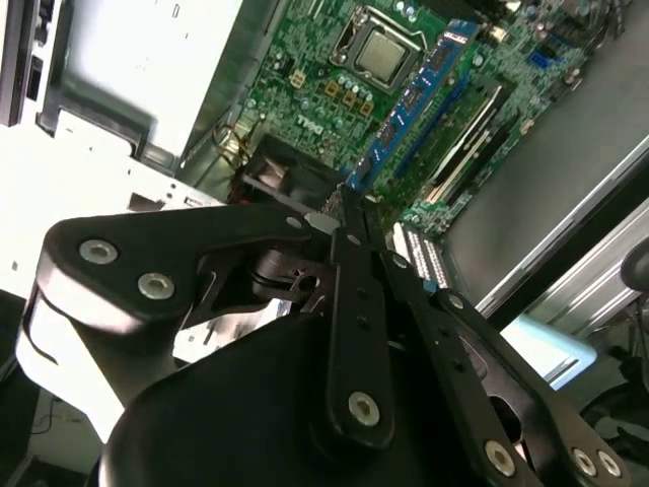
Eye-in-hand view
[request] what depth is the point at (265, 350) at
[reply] about 7.8 cm
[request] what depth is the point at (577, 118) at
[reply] about 31.6 cm
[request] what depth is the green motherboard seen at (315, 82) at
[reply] about 36.2 cm
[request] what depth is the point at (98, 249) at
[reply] about 7.5 cm
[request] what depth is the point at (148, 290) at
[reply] about 7.2 cm
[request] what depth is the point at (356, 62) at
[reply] about 34.7 cm
